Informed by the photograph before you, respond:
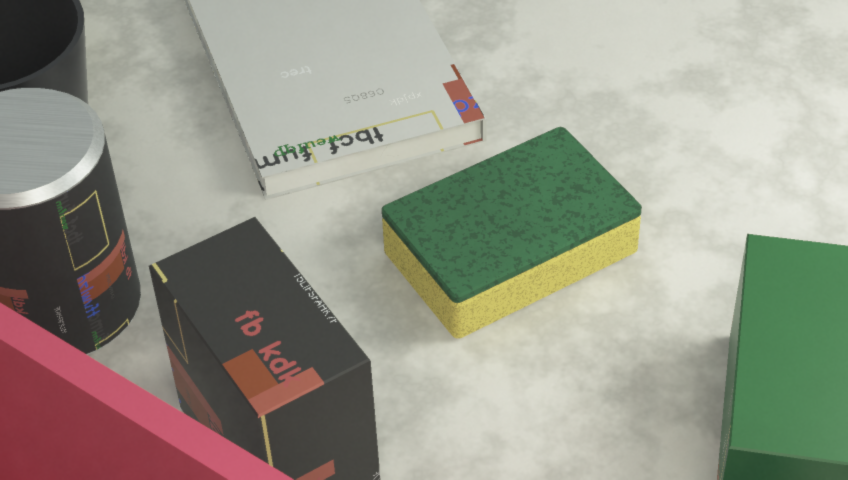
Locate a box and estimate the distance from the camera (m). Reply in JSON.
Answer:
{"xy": [266, 357], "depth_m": 0.636}

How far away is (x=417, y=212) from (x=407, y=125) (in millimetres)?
78

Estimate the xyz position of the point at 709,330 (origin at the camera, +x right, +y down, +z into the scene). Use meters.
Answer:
(0.132, 0.042, 0.764)

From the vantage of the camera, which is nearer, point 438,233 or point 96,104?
point 438,233

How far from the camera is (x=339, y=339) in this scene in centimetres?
64.1

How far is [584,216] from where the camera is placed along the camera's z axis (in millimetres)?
772

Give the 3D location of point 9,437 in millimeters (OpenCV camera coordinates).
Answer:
(-134, 64, 535)

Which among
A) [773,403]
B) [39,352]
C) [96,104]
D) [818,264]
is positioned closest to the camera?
[39,352]

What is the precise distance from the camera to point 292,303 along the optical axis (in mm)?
654

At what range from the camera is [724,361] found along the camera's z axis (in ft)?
2.465

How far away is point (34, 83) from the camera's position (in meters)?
0.759

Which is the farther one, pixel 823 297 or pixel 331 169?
pixel 331 169

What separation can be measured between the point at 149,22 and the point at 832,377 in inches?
17.88

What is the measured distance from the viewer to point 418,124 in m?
0.840

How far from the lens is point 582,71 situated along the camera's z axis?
88.9 centimetres

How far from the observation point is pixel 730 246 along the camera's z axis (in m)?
0.799

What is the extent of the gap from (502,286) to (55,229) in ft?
0.661

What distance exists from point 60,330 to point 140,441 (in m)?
0.285
